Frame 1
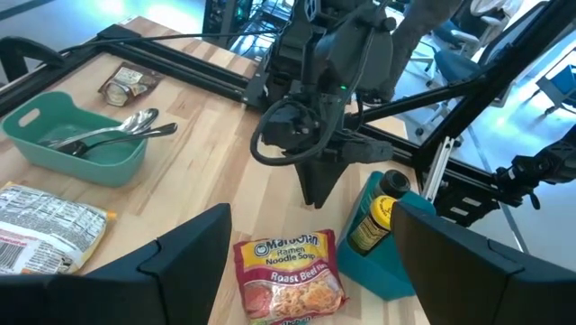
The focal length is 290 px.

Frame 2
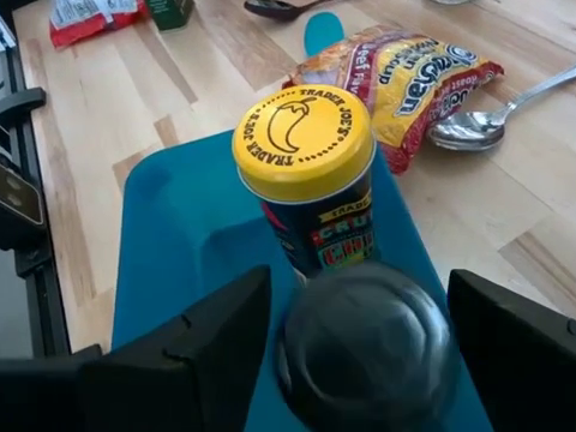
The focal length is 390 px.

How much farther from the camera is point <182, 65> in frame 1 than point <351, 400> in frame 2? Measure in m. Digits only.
0.547
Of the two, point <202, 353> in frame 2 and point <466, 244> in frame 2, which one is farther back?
point <466, 244> in frame 2
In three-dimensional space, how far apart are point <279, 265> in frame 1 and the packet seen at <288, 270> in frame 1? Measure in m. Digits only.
0.013
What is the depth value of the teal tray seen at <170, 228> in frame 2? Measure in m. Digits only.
0.234
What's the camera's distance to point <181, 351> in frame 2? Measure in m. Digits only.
0.063
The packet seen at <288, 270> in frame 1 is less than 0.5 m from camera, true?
yep
